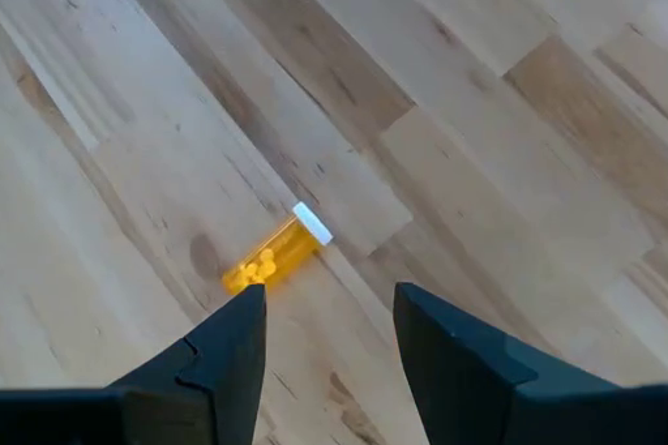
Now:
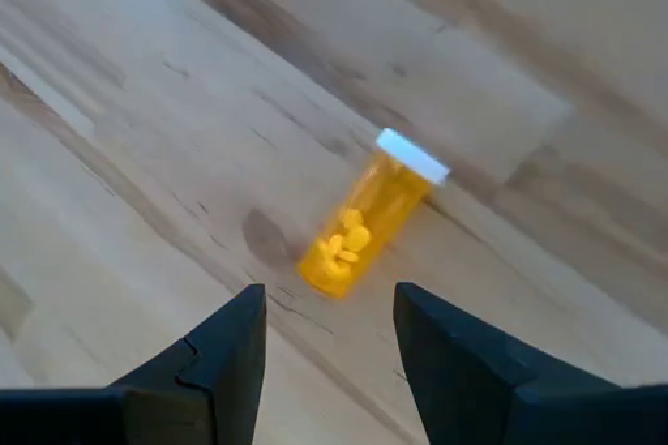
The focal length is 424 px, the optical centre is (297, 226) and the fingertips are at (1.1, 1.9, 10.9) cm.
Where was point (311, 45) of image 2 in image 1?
[269, 135]
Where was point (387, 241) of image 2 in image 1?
[285, 274]
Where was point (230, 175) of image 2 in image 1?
[191, 206]
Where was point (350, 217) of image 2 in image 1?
[265, 253]
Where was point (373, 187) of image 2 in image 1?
[285, 237]
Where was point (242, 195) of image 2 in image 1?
[196, 221]
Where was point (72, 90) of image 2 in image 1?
[89, 114]
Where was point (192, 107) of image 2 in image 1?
[176, 152]
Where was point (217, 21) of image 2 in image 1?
[211, 100]
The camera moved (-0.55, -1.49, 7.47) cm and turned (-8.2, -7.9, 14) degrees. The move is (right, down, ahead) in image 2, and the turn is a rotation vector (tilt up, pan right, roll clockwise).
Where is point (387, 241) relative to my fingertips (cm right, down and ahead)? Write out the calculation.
In image 1: (285, 274)
Lens distortion: small
With the camera's turn undone = (285, 274) rotated by (8.2, 7.9, -14) degrees = (348, 208)
Shift in x = 348 - 387 = -39 px
Pixels from centre = 348 - 297 = 51 px
Depth = (focal length * move right - pixels from centre * move ahead) / shift = (424 * (-0.55) - 51 * 7.47) / (-39) = (-233.2 - 380.97) / (-39) = -614.17 / (-39) = 15.7 cm
Right of the camera = (x - centre x) * depth / focal length = (387 - 297) * 15.7 / 424 = 3.3 cm
Down from the camera = (y - centre y) * depth / focal length = (241 - 226) * 15.7 / 424 = 0.6 cm
From the fingertips = (right, down, depth) - fingertips = (3.3, 0.6, 15.7) - (1.1, 1.9, 10.9) = (2.2, -1.3, 4.8) cm
If I closed now, would that point be between the fingertips? no
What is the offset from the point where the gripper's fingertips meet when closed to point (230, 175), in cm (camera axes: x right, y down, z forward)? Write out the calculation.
In image 1: (191, 206)
Lens distortion: small, but the shift is too small to rely on once the turn is undone
Depth by eye ≈ 18.6 cm
Right of the camera = (x - centre x) * depth / focal length = (230 - 297) * 18.6 / 424 = -2.9 cm
Down from the camera = (y - centre y) * depth / focal length = (175 - 226) * 18.6 / 424 = -2.2 cm
From the fingertips = (right, down, depth) - fingertips = (-2.9, -2.2, 18.6) - (1.1, 1.9, 10.9) = (-4.0, -4.1, 7.7) cm
If I closed now, would that point be between the fingertips? no
